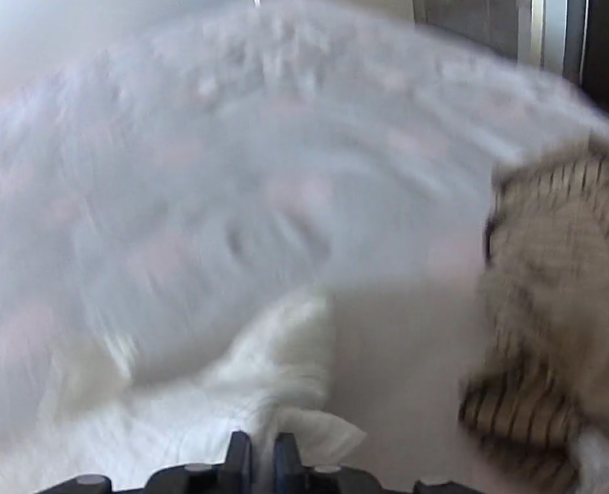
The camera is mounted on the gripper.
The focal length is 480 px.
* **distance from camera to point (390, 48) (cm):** 79.3
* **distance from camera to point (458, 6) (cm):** 294.0
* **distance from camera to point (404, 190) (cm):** 49.4
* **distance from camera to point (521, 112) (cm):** 59.3
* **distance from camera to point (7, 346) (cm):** 41.3
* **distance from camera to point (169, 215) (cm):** 51.8
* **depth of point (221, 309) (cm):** 41.1
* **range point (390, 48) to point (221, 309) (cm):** 59.4
